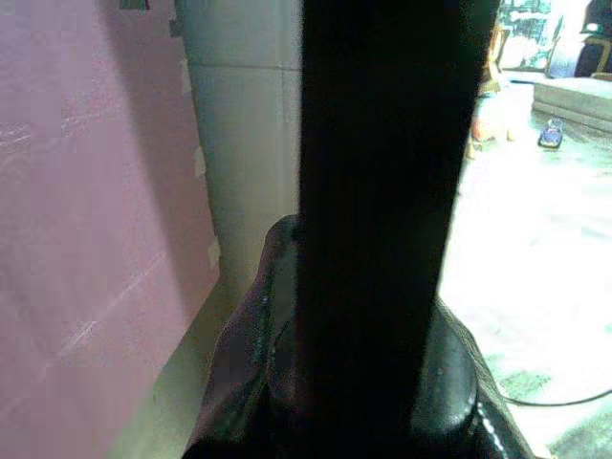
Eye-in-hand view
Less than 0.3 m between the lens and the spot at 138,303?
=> No.
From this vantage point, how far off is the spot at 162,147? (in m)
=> 0.403 m.
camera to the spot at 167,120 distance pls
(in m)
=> 0.409 m.
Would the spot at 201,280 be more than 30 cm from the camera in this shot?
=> Yes.
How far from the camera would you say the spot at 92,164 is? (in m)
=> 0.311 m.
